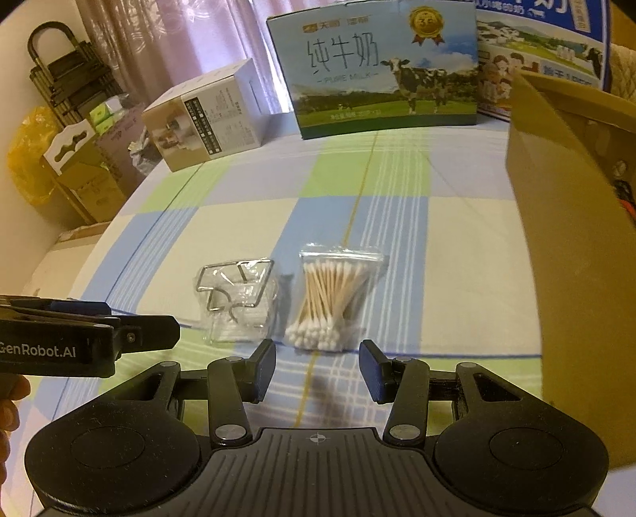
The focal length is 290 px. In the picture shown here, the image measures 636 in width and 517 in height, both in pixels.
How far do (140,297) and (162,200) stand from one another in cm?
19.6

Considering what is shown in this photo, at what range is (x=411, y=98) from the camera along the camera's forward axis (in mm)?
349

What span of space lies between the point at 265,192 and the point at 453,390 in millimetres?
327

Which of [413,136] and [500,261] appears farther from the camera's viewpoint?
[413,136]

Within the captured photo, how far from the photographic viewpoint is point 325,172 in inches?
14.04

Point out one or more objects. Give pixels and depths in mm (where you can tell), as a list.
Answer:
- bent wire rack [239, 298]
- open brown cardboard box [572, 207]
- beige product box [207, 119]: 398 mm

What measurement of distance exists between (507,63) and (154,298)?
56.6 cm

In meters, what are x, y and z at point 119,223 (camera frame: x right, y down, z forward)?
(-0.336, -0.088, 0.421)

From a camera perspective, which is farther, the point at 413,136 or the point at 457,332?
the point at 413,136

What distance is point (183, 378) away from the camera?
3.33 inches

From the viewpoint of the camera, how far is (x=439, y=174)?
12.18 inches

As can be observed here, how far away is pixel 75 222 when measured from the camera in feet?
3.677

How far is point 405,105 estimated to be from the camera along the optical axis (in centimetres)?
35.9

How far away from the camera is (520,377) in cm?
16.4

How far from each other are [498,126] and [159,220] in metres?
0.532

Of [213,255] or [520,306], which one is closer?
[520,306]

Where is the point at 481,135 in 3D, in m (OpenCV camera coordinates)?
(0.235, -0.200, 0.346)

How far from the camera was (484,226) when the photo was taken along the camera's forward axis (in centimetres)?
25.1
